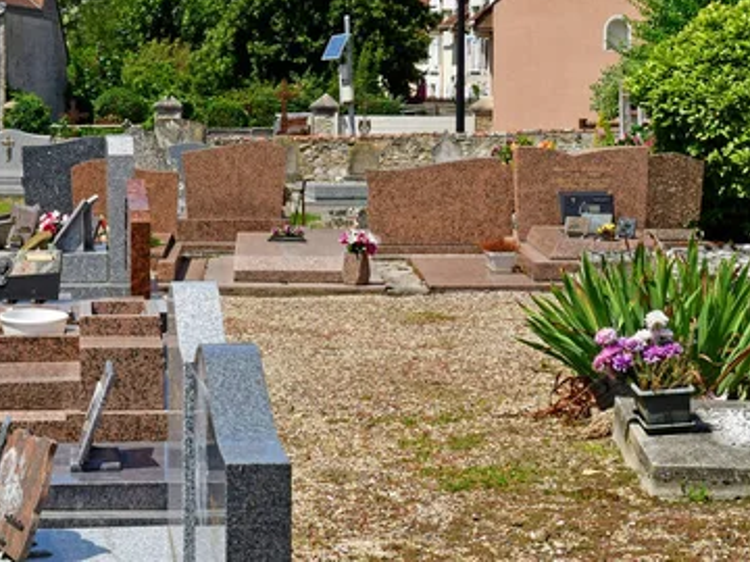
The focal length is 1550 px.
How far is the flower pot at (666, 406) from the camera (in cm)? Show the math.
Edges: (634, 405), (692, 407)
Actual size ≈ 35.4 cm
Size in pixels = √((692 − 634)² + (407 − 405)²) = 58 px
Distance from the camera = focal length × actual size ÷ size in pixels = 1550 × 35.4 ÷ 58 = 946.0 cm
